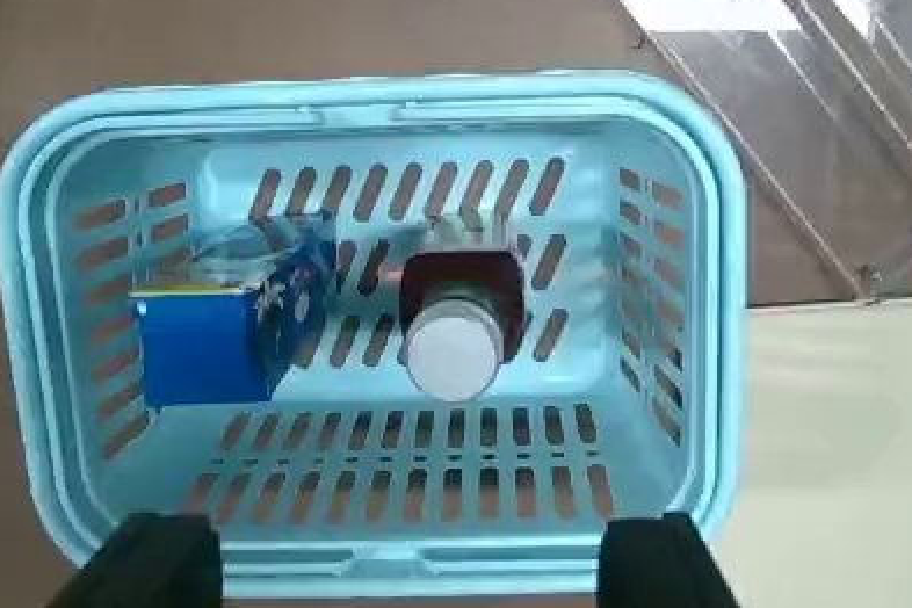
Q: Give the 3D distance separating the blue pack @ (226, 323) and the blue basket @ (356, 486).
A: ~13.4 centimeters
